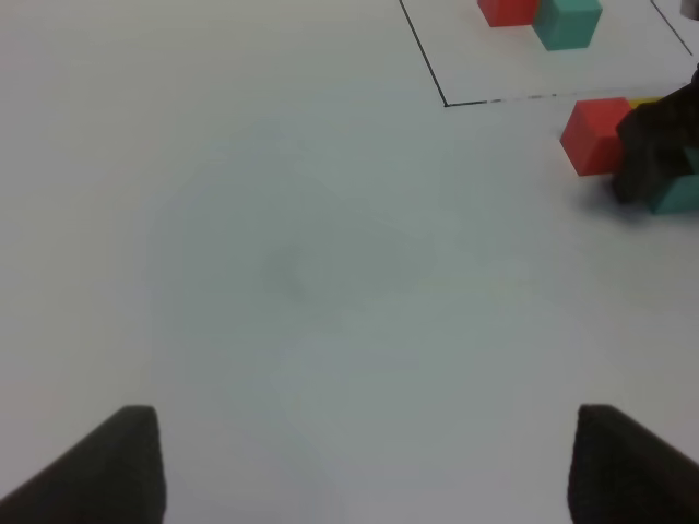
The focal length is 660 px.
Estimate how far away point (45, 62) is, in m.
0.552
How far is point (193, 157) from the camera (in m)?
0.494
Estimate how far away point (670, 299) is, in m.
0.431
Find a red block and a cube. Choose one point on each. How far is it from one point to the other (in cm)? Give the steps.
Red block: pixel (591, 141), depth ≈ 48.8 cm
Cube: pixel (564, 22), depth ≈ 56.5 cm
Difference across the image ≈ 11.4 cm
Depth difference = 56.5 − 48.8 = 7.7 cm
Distance = √(difference across the image² + depth difference²) = √(11.4² + 7.7²) = 13.8 cm
